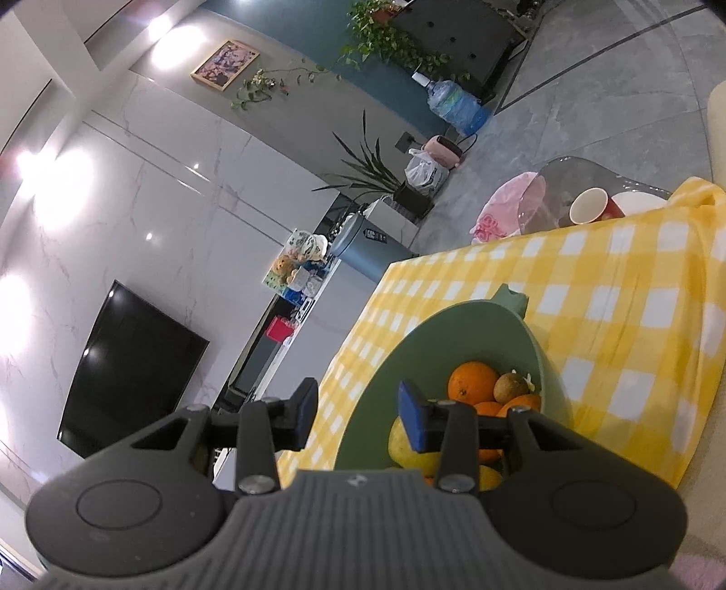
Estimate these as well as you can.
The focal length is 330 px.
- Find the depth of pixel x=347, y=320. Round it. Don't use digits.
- one hundred eighty centimetres
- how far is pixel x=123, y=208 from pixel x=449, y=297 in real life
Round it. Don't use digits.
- two hundred six centimetres
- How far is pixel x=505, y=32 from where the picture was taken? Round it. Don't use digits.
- two hundred nine centimetres
